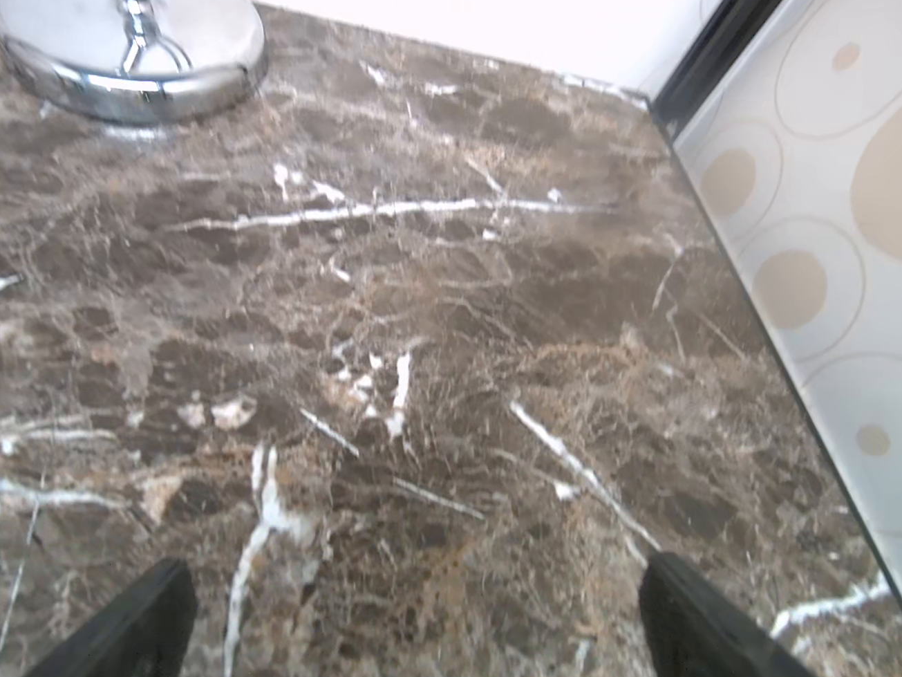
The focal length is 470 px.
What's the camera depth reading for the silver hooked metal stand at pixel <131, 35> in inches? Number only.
10.5

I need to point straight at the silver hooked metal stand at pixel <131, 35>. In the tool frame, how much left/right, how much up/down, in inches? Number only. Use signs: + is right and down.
-6.6, -4.0

